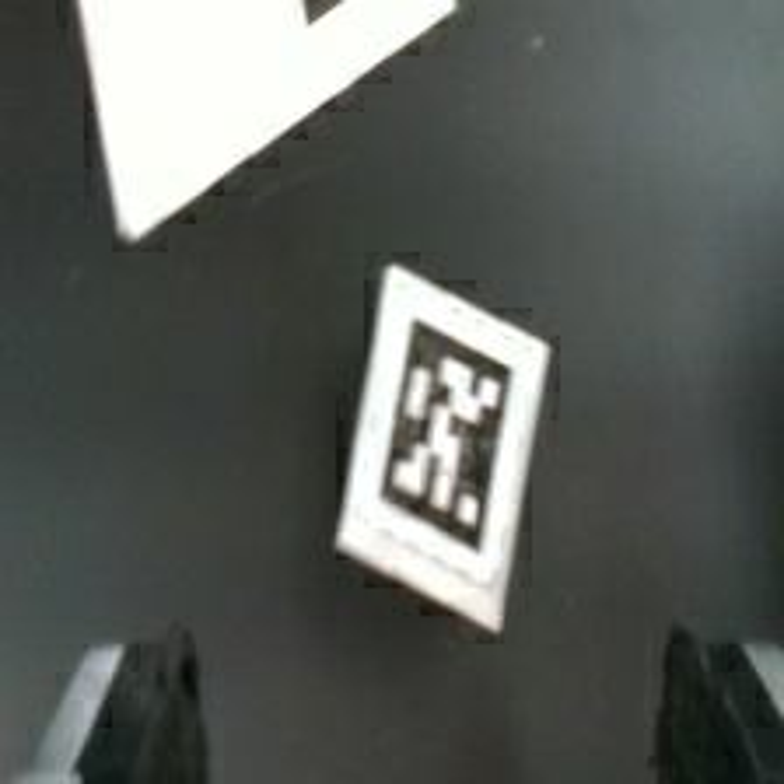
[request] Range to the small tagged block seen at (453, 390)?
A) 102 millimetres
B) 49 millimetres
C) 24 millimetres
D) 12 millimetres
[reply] A
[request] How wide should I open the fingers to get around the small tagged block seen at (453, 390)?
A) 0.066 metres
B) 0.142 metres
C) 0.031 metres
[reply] C
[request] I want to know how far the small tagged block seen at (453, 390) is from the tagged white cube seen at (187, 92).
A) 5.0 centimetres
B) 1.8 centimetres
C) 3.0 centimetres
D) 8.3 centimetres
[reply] D
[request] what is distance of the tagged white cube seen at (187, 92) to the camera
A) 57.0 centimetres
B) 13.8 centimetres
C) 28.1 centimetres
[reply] B
